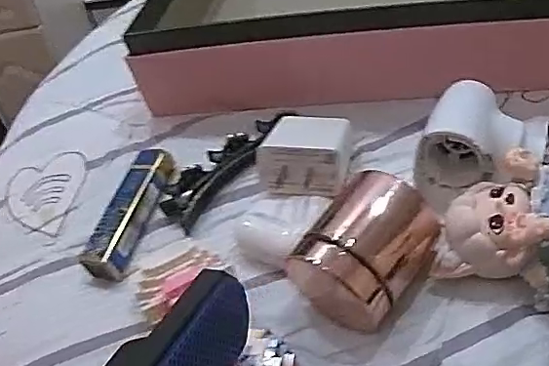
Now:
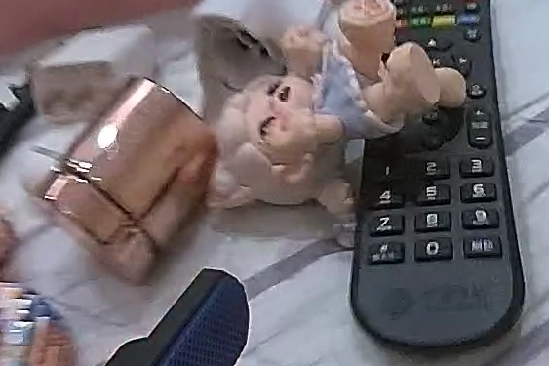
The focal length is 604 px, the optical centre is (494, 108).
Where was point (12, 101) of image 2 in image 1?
[208, 164]
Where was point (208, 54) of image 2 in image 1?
[423, 156]
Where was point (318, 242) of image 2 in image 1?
[520, 307]
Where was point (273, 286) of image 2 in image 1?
[488, 337]
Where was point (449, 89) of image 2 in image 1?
out of view
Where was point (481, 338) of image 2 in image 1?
out of view
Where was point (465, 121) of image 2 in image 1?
out of view
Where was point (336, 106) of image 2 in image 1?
out of view
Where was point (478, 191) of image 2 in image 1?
out of view
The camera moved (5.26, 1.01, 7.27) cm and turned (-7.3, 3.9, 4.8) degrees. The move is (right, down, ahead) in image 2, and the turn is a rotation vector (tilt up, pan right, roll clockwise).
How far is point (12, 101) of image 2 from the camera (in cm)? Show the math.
Match in image 1: (208, 164)
Lens distortion: too large to triangulate
Depth by eye ≈ 22.2 cm
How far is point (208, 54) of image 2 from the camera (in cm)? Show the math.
Match in image 1: (423, 156)
Lens distortion: too large to triangulate
Depth by eye ≈ 19.9 cm
